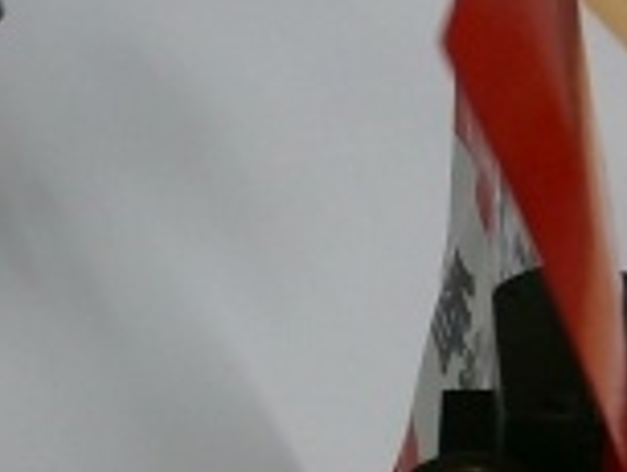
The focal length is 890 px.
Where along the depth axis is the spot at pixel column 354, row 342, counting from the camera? It's about 0.389 m away.
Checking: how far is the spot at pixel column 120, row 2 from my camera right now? It's roughly 0.522 m from the lens.
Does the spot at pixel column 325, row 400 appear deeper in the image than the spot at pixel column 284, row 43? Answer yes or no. No.
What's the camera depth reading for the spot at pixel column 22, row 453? Depth: 0.354 m.
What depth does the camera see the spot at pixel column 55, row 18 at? Looks like 0.510 m.
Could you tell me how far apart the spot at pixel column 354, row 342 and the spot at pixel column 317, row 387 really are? Roughly 0.027 m in a straight line.
